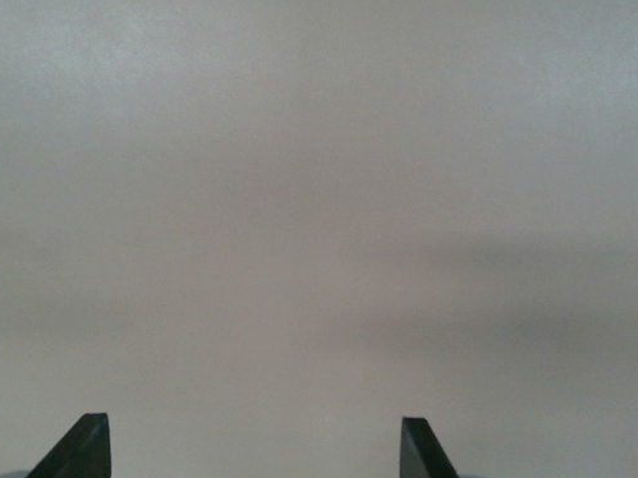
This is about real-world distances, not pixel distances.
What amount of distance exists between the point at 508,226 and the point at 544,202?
43 millimetres

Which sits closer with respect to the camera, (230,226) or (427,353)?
(230,226)

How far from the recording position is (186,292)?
1.750 ft

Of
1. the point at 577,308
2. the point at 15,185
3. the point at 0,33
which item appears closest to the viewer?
the point at 0,33

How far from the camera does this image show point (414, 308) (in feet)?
1.781

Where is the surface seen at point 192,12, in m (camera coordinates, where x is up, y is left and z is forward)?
(0.218, 0.122, 0.469)

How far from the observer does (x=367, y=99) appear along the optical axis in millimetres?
491

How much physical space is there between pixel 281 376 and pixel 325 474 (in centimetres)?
13.9

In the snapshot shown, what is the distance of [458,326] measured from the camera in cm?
54.8

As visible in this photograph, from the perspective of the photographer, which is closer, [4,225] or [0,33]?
[0,33]

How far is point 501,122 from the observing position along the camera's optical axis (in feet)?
1.638

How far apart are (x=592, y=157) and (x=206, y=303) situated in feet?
1.401

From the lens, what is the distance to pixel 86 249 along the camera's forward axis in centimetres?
52.0

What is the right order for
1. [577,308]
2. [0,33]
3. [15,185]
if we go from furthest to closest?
[577,308] > [15,185] > [0,33]

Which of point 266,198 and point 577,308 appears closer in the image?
point 266,198

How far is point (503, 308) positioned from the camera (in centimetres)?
54.5

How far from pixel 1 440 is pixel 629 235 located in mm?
750

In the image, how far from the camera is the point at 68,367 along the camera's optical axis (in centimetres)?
55.1

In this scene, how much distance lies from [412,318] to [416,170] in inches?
6.33

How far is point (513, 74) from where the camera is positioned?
0.489 metres

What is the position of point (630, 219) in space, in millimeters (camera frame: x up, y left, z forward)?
(20, -321, 525)

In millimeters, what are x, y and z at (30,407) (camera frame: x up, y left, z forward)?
(-199, 342, 561)

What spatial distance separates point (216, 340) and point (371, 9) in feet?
1.236
